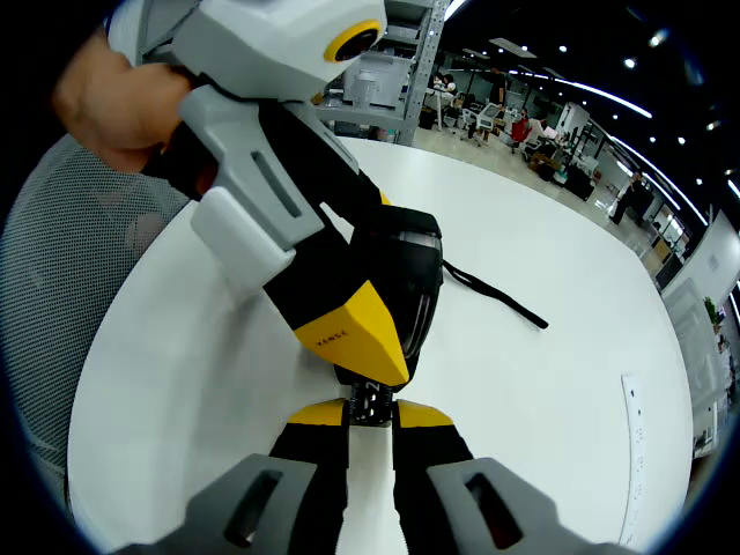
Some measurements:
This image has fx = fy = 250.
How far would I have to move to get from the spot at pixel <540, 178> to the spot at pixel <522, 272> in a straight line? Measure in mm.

Approximately 3979 mm

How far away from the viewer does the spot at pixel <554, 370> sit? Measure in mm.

Approximately 169 mm

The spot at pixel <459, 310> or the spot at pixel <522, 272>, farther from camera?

The spot at pixel <522, 272>

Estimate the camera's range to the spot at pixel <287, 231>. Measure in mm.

Approximately 63 mm

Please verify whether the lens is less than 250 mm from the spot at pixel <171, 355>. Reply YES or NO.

YES

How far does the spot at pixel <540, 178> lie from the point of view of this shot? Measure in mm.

Approximately 2943 mm

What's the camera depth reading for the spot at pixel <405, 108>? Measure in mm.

Approximately 782 mm

